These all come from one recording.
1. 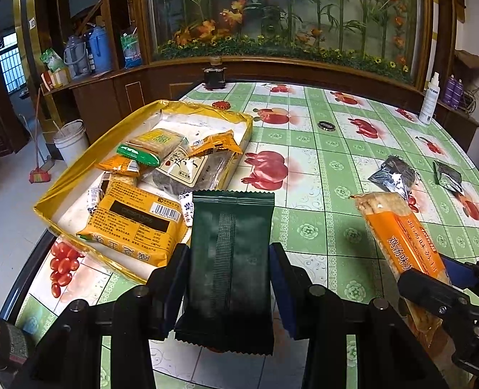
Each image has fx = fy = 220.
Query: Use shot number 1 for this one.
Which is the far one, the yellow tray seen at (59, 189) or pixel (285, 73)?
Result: pixel (285, 73)
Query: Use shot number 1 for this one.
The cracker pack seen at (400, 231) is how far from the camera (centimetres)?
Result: 11.8
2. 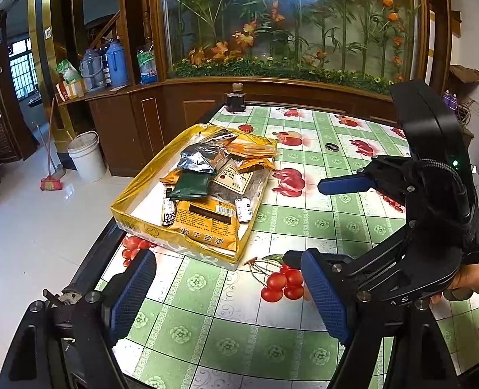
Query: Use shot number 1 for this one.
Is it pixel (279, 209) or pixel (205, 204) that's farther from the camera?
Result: pixel (279, 209)
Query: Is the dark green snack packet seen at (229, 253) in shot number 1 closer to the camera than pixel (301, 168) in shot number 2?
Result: yep
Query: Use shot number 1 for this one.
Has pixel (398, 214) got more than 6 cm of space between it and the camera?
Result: yep
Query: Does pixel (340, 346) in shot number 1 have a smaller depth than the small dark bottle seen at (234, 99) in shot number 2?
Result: yep
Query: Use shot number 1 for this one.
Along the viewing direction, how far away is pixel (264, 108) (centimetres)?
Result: 46.1
